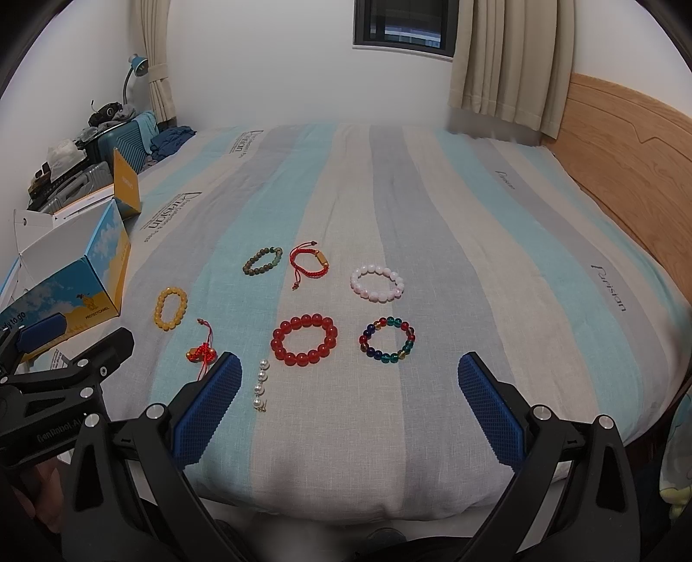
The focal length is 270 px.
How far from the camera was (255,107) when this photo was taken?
40.42 inches

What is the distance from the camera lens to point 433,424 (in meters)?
0.230

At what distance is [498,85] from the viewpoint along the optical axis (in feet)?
2.789

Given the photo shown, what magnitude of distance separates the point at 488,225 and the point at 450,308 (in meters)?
0.287

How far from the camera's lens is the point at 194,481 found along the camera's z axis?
16.8cm

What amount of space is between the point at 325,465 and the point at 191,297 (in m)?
0.288

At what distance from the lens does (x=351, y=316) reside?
0.328m

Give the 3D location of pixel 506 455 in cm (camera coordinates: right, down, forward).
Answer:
(4.8, 5.5, 6.1)

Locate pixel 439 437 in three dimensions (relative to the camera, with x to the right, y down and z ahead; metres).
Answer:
(0.084, 0.152, 0.220)

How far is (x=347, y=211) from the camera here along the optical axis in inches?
21.14

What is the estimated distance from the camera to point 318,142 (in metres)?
0.927

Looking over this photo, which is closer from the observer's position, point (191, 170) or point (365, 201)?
point (365, 201)

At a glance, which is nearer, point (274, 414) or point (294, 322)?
point (274, 414)

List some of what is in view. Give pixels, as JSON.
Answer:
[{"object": "red bracelet", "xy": [304, 340]}]

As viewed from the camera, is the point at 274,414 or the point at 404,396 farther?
the point at 404,396

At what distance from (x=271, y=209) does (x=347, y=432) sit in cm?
46.4

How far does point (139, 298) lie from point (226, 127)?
113.7 centimetres

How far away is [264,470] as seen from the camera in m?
0.191
